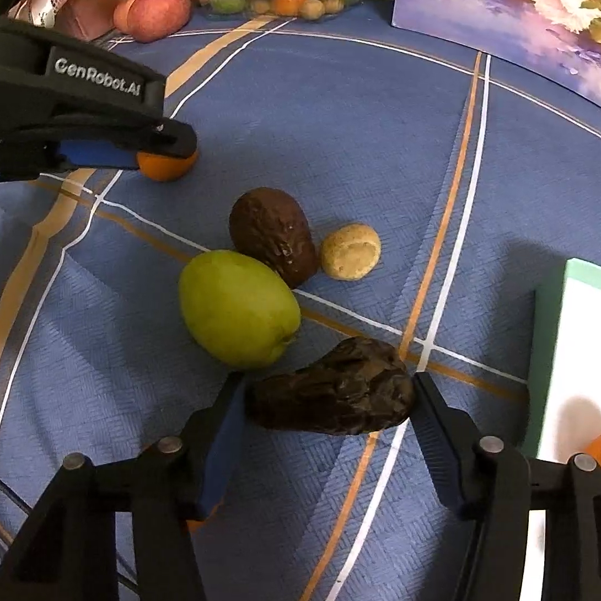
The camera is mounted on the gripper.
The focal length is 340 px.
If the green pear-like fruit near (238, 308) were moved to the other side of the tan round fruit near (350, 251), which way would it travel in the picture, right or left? Right.
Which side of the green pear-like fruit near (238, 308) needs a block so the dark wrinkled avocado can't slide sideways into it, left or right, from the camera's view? Right.
